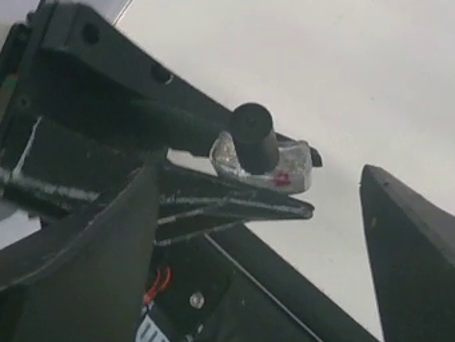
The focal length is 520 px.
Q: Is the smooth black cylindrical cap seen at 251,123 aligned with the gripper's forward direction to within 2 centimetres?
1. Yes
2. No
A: 1
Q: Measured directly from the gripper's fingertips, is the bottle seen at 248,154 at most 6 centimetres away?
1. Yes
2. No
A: 1
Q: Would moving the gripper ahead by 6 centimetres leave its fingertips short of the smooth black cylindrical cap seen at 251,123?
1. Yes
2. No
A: 2
